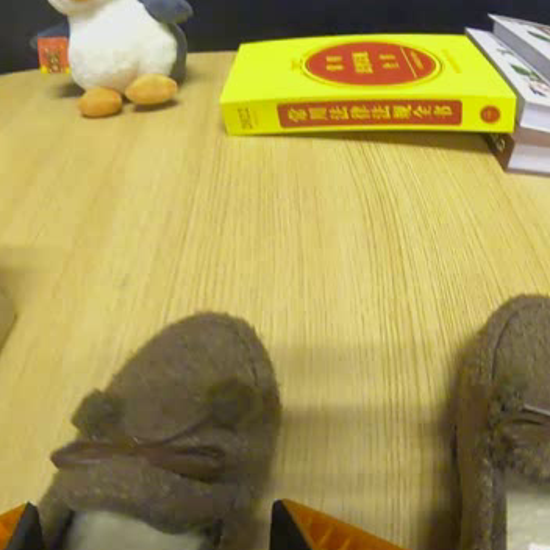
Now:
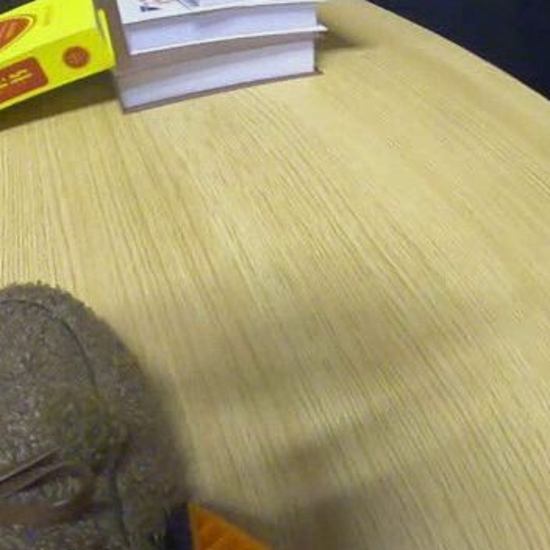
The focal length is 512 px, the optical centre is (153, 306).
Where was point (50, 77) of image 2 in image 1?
[465, 120]
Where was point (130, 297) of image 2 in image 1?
hidden
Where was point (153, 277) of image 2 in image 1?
out of view
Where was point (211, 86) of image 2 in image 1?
out of view
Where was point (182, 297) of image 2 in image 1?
out of view
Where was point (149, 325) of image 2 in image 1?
out of view
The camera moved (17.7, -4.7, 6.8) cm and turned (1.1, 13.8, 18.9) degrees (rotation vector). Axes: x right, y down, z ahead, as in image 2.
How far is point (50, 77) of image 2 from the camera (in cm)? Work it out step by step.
In image 1: (465, 120)
Lens distortion: too large to triangulate
Depth by eye ≈ 32.6 cm
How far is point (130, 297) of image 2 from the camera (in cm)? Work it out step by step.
In image 1: hidden, so can't triangulate
Depth by eye ≈ 23.7 cm
